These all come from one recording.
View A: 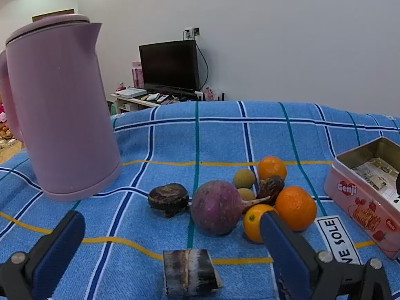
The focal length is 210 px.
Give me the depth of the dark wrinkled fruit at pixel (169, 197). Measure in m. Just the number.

0.210

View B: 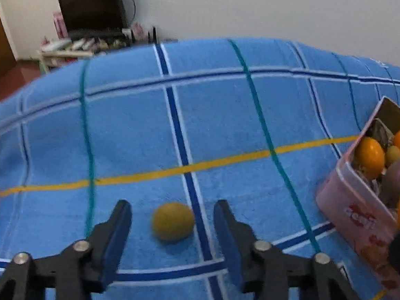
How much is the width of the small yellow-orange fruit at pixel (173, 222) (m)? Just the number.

0.028

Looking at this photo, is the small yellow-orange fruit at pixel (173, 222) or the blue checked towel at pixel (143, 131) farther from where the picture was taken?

blue checked towel

